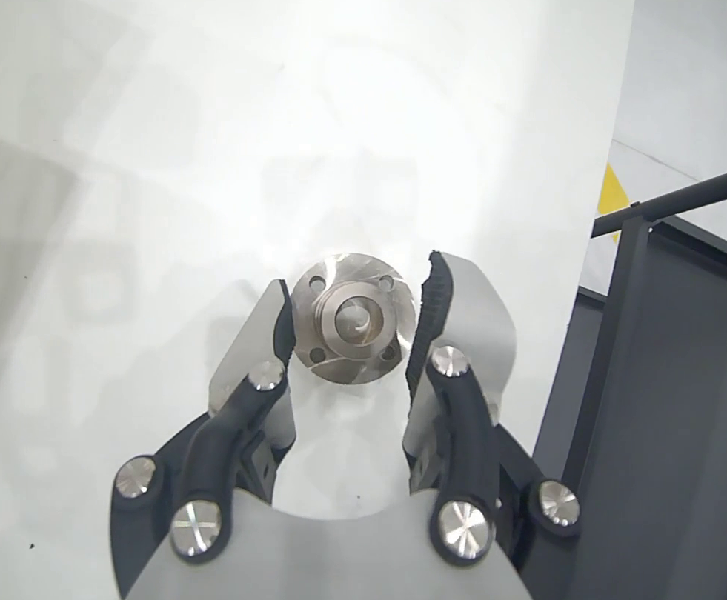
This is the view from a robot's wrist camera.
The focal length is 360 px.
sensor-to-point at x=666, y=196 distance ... 0.402 m
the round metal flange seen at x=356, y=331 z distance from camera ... 0.122 m
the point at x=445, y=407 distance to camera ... 0.075 m
